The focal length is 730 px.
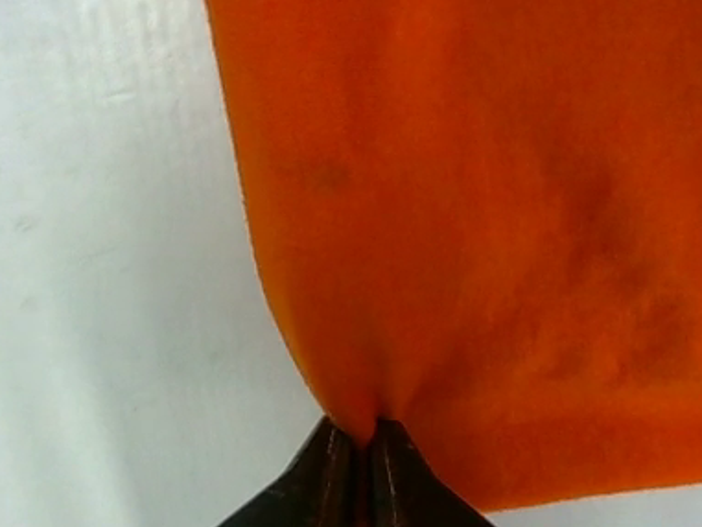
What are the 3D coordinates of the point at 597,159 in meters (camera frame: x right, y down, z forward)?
(0.046, -0.019, 0.137)

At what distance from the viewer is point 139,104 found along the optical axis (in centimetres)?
14.0

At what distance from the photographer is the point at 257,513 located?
90 mm

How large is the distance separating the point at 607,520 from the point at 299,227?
101 mm

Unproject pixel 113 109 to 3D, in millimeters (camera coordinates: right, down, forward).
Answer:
(-45, -29, 141)

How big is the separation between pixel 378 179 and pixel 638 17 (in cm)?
5.4

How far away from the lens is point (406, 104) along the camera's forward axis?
0.135 meters

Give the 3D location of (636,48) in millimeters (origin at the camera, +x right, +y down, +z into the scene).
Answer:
(51, -38, 132)

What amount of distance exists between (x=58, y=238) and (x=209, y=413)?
0.049 meters

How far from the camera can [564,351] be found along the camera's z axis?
14.5 centimetres

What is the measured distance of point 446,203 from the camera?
0.139 meters

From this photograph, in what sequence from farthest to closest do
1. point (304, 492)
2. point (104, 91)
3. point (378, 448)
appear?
point (104, 91) → point (378, 448) → point (304, 492)

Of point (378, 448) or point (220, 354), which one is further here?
point (220, 354)

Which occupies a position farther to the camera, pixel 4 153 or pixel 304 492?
pixel 4 153

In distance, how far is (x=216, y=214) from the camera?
0.146 m

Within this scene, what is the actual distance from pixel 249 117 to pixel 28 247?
5.4 cm

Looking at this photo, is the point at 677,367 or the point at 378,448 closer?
the point at 378,448

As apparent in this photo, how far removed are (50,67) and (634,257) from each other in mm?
116

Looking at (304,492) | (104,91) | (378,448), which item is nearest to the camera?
(304,492)

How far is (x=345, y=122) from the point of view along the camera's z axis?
5.38 inches

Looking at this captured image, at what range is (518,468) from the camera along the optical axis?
0.154 m

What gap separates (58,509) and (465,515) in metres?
0.120

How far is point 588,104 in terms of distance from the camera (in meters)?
0.134
